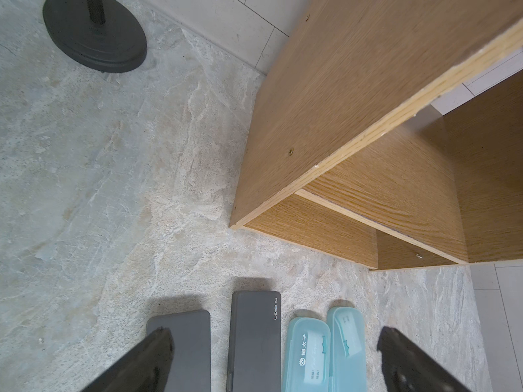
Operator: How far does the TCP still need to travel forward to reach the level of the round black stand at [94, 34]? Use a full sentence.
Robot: The along-axis distance from the fingertips to the round black stand works out to 29.5 centimeters.
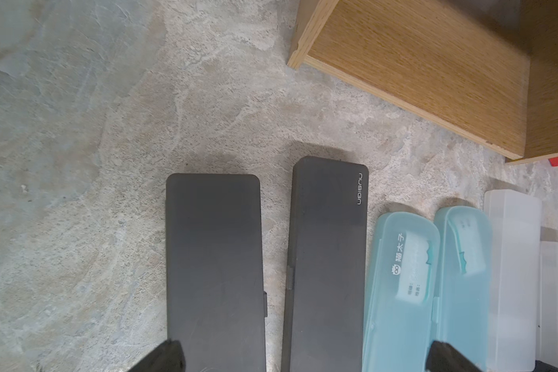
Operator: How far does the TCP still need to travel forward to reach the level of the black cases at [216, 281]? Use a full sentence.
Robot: The along-axis distance from the fingertips to the black cases at [216, 281] works out to 8.7 centimeters.
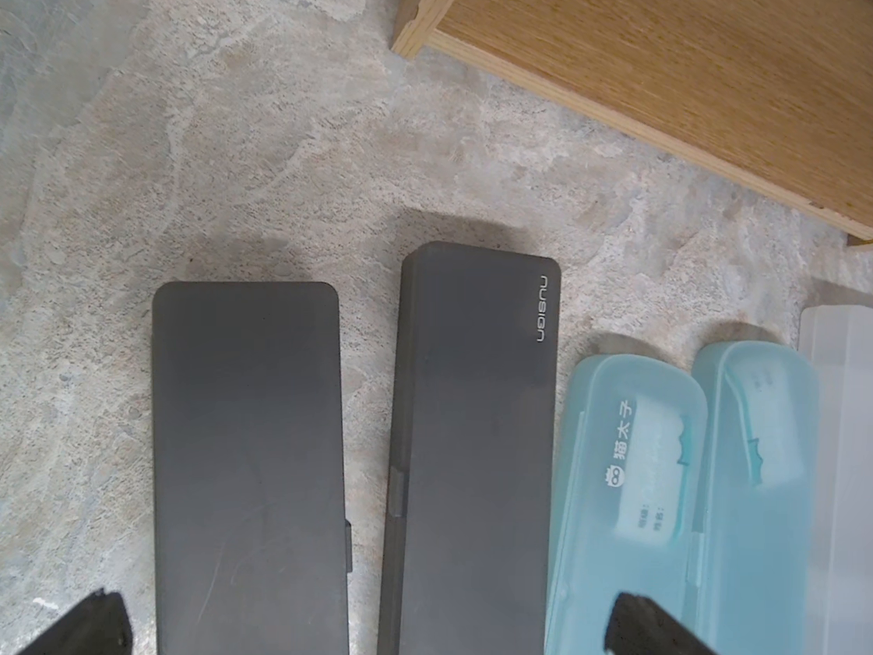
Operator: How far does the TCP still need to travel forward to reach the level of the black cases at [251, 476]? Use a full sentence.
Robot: The along-axis distance from the fingertips to the black cases at [251, 476] works out to 8.2 centimeters.
